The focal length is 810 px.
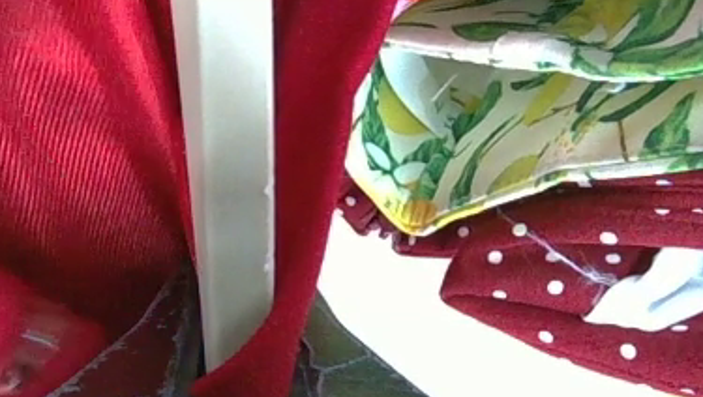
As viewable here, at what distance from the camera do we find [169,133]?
0.124 meters

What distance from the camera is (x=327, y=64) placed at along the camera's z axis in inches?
4.29

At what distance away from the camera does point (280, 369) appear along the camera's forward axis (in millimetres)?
92

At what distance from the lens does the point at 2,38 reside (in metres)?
0.112

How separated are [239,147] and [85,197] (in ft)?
0.165

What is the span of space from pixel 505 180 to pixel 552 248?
18 mm

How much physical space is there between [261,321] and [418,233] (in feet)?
0.349

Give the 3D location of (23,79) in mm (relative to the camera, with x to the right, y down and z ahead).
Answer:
(-48, -17, 113)

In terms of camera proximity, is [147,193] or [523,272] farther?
[523,272]

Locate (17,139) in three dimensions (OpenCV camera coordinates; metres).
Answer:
(-0.050, -0.009, 0.116)

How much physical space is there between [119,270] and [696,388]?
11.4 centimetres

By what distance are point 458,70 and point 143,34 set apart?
0.108m

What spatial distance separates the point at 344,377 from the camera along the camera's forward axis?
0.090m

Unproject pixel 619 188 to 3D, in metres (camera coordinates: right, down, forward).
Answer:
(0.054, -0.002, 0.174)

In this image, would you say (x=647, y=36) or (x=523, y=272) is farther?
(x=523, y=272)

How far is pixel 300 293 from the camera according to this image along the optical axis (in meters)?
0.096

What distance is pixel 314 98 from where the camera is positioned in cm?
10.6

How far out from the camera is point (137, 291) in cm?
13.0

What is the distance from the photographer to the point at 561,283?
18.0 cm
